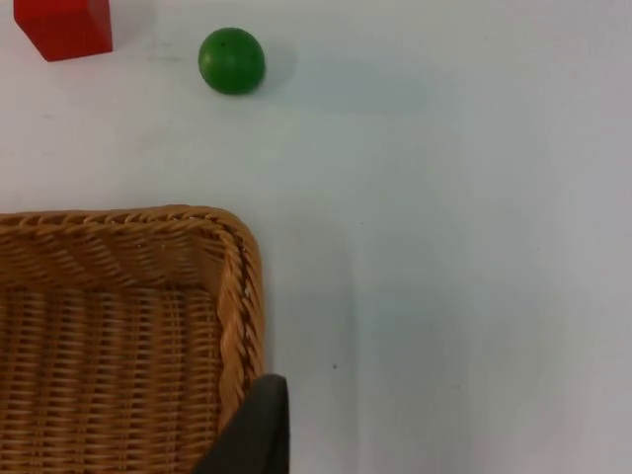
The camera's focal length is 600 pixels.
How far should the jaws open to grab the green ball, in centimeters? Round it. Answer: 5cm
Depth of the green ball from the viewer, in centimeters? Round it. Answer: 40cm
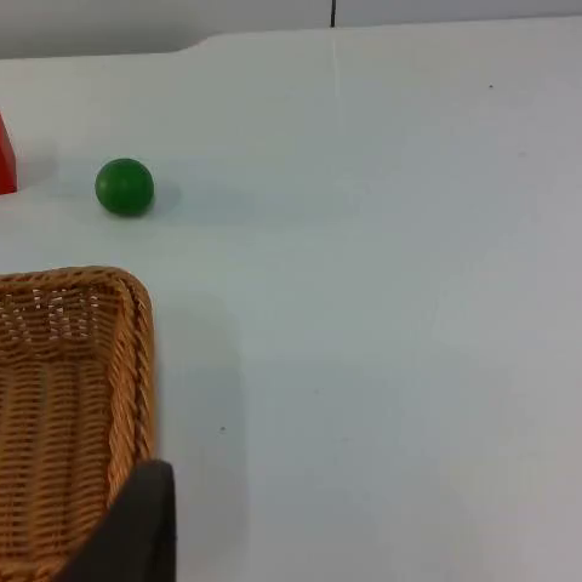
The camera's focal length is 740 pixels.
Depth of the green ball from the viewer, in centimeters? Round it. Answer: 55cm
